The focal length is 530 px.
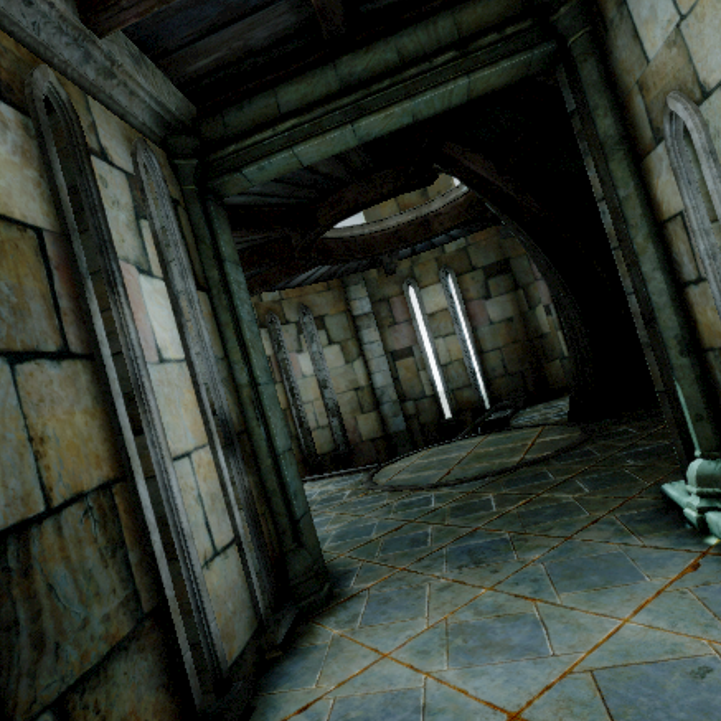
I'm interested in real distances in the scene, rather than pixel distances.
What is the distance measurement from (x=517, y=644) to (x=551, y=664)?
266 millimetres

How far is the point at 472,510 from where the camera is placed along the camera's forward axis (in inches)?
222

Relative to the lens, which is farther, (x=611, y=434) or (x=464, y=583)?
(x=611, y=434)

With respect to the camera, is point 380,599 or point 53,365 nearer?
point 53,365

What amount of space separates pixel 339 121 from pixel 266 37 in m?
0.83

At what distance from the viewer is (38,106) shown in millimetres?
2569

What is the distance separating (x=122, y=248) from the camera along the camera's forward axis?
3073 millimetres

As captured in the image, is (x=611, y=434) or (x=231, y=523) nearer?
(x=231, y=523)

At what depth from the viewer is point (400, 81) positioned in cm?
415

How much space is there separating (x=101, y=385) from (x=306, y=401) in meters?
9.69

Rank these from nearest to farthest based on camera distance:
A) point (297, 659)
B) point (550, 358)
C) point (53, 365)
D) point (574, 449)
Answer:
point (53, 365) < point (297, 659) < point (574, 449) < point (550, 358)

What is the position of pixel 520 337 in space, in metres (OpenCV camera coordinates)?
(3.54, -0.50, 12.45)

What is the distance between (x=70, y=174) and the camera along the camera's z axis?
2808mm

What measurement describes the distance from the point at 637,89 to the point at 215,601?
4089 mm

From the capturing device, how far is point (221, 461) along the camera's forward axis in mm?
3464

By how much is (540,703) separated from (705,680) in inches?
26.8

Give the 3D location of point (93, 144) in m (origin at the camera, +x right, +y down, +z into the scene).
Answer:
(-1.64, -1.31, 3.08)

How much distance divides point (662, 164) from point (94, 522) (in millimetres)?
3854

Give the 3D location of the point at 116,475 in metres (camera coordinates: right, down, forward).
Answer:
(-1.18, 0.56, 2.41)

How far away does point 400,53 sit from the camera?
4176mm

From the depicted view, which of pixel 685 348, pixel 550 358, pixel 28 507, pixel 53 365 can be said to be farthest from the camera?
pixel 550 358

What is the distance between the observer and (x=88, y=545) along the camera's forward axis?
6.91 ft

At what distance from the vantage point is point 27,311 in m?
2.14
